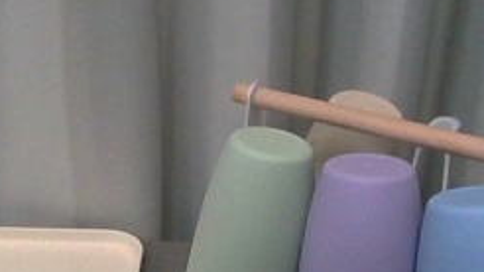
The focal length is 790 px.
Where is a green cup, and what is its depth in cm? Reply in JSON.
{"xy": [246, 237], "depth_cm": 48.0}
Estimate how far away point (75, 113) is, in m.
0.637
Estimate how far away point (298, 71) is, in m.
0.654
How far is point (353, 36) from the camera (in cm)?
63.7
